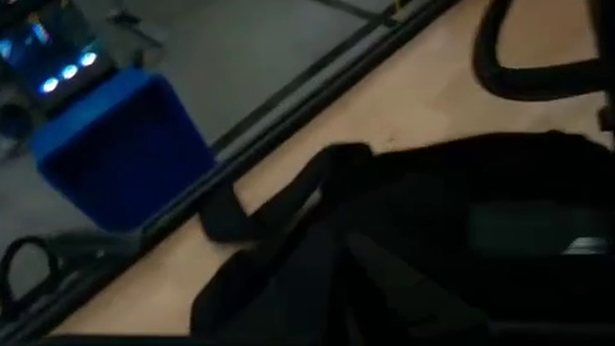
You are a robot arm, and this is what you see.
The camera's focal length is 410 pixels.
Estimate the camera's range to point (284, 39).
about 213.2 centimetres
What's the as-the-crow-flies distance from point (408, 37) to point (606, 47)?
about 37.5 centimetres
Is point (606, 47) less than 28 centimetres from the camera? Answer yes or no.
yes
